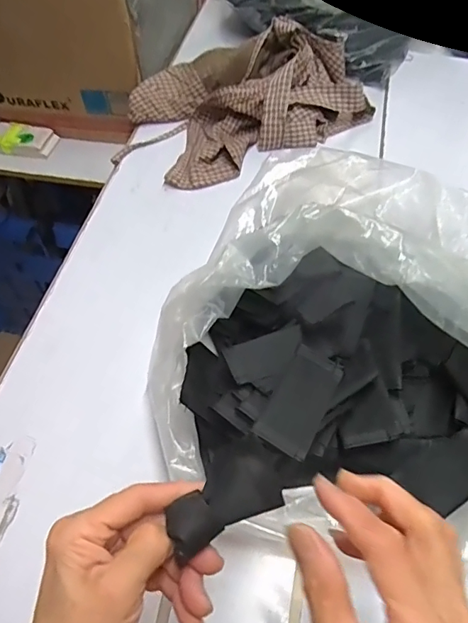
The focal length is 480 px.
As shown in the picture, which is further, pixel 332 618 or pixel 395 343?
pixel 395 343

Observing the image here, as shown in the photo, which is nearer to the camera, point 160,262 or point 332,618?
point 332,618

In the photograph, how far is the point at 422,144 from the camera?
71.0 centimetres

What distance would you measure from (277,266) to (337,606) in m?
0.30

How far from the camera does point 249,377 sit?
434 millimetres

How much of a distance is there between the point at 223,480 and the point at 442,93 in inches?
29.91

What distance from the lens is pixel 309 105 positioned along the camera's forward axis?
731 millimetres

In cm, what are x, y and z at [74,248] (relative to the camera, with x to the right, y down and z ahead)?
(-20.4, -8.1, 61.5)

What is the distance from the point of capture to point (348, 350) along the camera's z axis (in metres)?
0.47

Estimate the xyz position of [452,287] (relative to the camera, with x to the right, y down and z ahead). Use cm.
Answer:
(19.1, -2.1, 42.1)

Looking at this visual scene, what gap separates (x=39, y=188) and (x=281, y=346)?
758mm

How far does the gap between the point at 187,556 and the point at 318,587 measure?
75mm

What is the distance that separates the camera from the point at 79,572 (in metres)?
0.24

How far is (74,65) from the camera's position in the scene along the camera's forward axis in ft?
2.48

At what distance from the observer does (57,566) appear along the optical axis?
0.793ft

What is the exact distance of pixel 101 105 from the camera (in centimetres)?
80.9

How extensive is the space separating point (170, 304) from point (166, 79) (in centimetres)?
48.9

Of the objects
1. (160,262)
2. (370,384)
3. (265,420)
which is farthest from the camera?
(160,262)

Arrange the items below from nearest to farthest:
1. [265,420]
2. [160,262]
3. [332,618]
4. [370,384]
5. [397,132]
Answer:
[332,618] < [265,420] < [370,384] < [160,262] < [397,132]

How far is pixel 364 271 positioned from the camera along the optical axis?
0.45m

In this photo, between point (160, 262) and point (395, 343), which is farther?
point (160, 262)

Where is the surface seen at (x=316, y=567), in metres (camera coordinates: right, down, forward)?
(0.038, 0.119, 0.223)

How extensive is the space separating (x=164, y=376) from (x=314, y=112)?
1.624 ft
